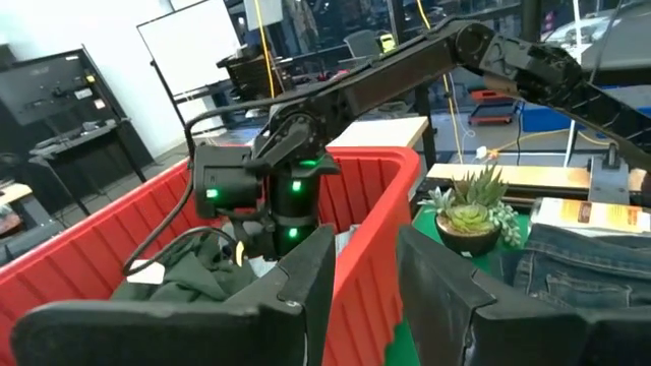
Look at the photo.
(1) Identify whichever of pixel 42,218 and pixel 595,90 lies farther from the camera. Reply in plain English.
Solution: Pixel 42,218 is deeper.
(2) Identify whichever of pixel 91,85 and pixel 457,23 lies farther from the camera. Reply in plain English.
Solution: Pixel 91,85 is deeper.
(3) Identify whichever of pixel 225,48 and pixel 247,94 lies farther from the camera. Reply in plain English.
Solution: Pixel 225,48 is deeper.
